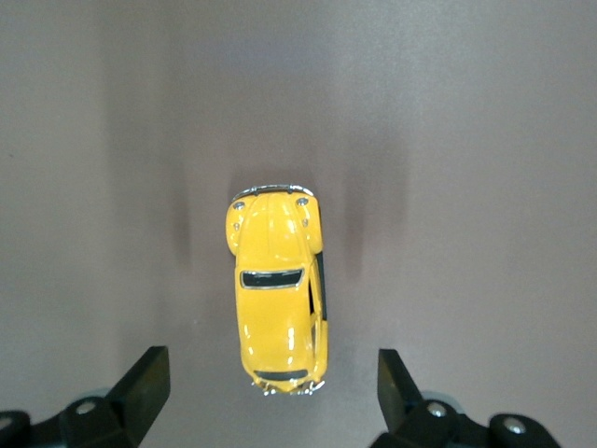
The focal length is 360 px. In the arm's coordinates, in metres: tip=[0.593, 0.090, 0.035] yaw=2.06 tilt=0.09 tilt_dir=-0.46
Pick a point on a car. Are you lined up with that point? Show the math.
Car: at (278, 301)
Spot straight below the gripper: (277, 355)
Error right in the picture: about 0.001 m
Error up in the picture: about 0.025 m
Picture right, in the arm's axes = (cos(yaw), sin(yaw)) = (cos(2.06), sin(2.06)) = (-0.470, 0.883)
Picture up, in the arm's axes = (-sin(yaw), cos(yaw)) = (-0.883, -0.470)
Move = error right * picture right + error up * picture up = 0.001 * (-0.470, 0.883) + 0.025 * (-0.883, -0.470) = (-0.023, -0.011) m
Goal = tip + move = (0.593, 0.090) + (-0.023, -0.011) = (0.570, 0.079) m
Length of the move = sqrt((-0.023)^2 + (-0.011)^2) = 0.025 m
Lined up (within 0.02 m)? 0.025 >= 0.02, so no
